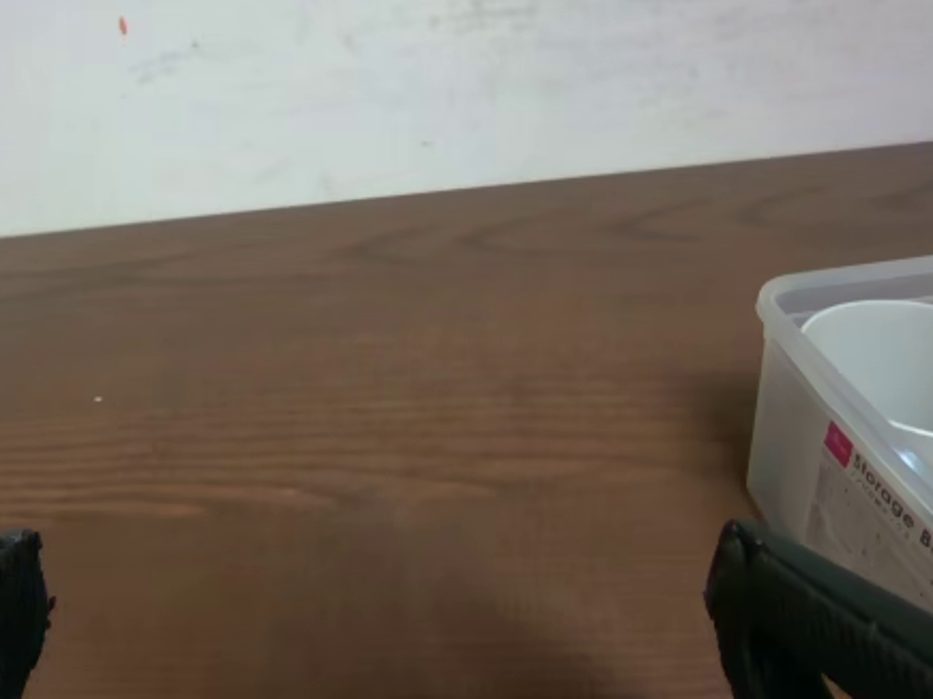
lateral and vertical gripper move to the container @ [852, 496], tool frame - 151 millimeters to the right, then 71 millimeters down.
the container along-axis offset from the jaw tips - 96 millimeters.
